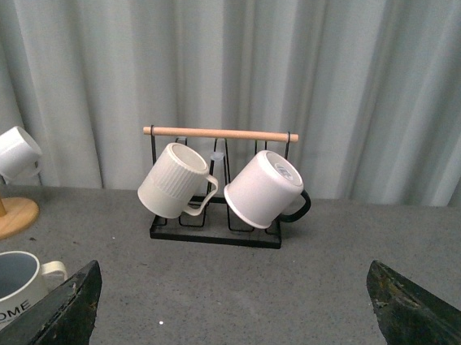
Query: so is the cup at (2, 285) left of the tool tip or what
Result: Yes.
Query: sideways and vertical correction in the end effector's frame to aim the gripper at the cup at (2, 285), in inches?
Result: Move 9.7 in to the left and 8.5 in down.
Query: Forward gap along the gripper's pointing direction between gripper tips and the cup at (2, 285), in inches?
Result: Roughly 8.0 in ahead of the tips.
